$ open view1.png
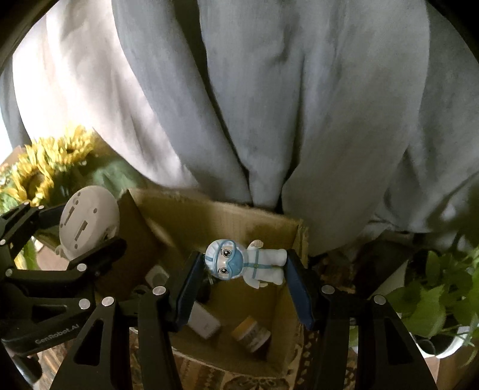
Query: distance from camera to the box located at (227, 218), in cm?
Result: About 20.1 centimetres.
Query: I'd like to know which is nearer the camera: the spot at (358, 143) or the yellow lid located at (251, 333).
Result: The spot at (358, 143).
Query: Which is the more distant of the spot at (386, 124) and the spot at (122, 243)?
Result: The spot at (122, 243).
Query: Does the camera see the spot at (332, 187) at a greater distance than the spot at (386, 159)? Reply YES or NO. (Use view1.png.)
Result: YES.
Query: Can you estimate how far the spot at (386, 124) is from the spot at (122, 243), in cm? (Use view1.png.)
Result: About 20.6 centimetres.
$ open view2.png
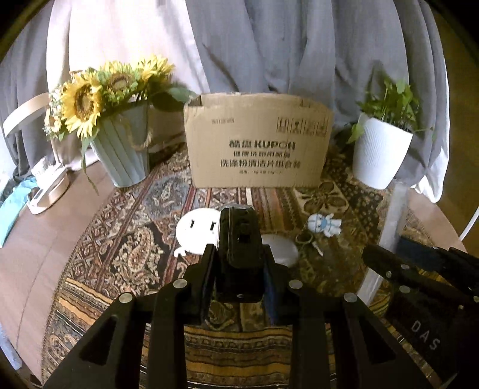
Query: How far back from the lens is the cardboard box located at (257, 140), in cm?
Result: About 26.4 centimetres.
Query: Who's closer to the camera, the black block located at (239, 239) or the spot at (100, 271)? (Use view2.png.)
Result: The black block located at (239, 239).
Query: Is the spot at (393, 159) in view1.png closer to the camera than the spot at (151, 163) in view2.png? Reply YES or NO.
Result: YES.
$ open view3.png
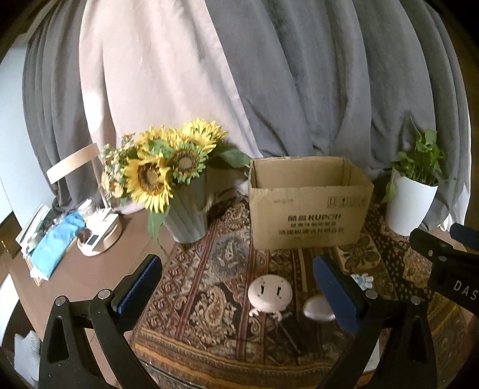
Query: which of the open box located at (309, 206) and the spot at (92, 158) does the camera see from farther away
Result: The spot at (92, 158).
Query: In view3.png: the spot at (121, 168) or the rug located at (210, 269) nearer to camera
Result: The spot at (121, 168).
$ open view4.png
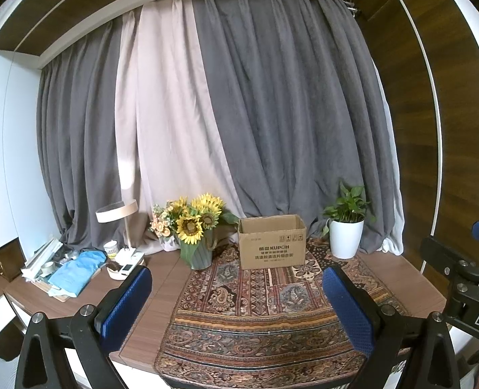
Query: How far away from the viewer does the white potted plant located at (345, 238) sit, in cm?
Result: About 66.2 centimetres.
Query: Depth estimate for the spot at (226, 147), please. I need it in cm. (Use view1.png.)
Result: About 17.9 centimetres.
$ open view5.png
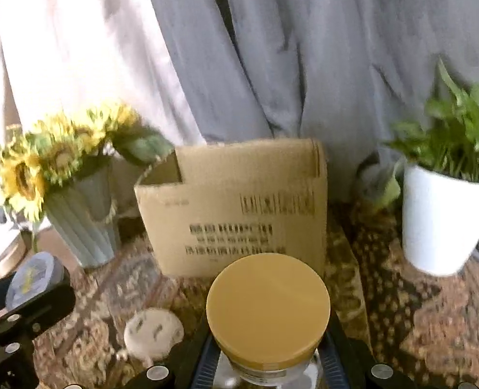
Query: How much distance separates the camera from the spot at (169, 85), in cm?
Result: About 52.1 centimetres.
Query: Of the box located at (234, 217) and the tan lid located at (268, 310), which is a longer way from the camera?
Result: The box.
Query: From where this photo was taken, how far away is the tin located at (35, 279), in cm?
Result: About 13.1 centimetres.
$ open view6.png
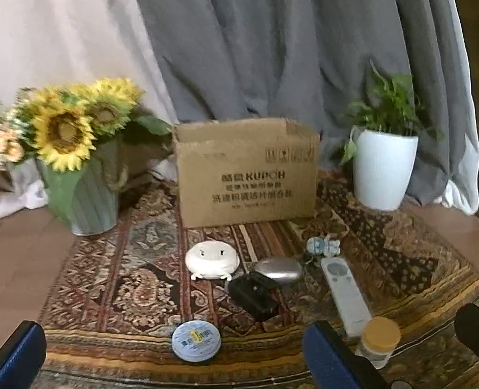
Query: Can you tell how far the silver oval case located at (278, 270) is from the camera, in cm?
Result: About 37.6 centimetres.
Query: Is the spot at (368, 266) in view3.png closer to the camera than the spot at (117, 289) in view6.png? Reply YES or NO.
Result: YES.
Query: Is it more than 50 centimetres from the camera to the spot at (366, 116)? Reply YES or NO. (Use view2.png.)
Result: NO.
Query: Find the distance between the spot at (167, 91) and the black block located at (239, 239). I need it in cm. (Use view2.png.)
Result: About 35.7 centimetres.
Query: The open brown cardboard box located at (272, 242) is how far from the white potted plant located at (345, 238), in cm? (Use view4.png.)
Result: About 27.3 centimetres.
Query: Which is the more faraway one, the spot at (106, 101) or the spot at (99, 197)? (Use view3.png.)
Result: The spot at (99, 197).
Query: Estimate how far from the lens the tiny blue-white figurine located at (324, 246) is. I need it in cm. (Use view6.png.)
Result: About 43.5 centimetres.
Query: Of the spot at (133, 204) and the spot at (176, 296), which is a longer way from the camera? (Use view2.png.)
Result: The spot at (133, 204).
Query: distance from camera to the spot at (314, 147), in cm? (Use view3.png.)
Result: About 42.5 centimetres.
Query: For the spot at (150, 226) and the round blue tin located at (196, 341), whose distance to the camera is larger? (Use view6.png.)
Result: The spot at (150, 226).
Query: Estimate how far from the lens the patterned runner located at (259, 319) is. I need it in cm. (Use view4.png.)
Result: About 46.1 centimetres.
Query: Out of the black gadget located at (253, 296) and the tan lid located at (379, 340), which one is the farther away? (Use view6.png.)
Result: The black gadget.
